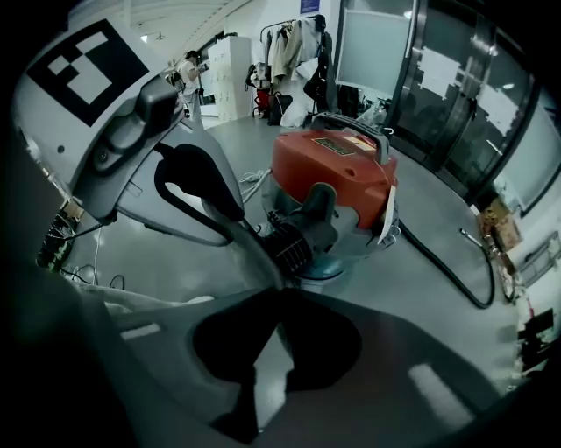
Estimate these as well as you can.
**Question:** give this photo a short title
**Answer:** gripper beside a red vacuum cleaner

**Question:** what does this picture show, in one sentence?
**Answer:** it shows a red vacuum cleaner with a black hose on a grey indoor floor, seen from a gripper-mounted camera.

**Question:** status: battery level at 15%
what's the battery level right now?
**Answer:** the battery level is 15%.

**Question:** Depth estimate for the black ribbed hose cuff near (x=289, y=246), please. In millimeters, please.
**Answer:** 133 millimetres

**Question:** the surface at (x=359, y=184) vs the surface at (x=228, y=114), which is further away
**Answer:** The surface at (x=228, y=114)

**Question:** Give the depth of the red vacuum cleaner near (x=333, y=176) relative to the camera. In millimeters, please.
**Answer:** 134 millimetres

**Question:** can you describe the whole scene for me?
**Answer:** a wide, fisheye view shows a gripper's dark fingers in front of a red vacuum cleaner on a smooth grey floor. behind it there are clothes on a rack, a white cabinet and glass doors, with a person standing off to the left. a white part with a black and white square marker fills the upper left.

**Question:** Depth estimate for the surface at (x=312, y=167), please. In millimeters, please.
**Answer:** 145 millimetres

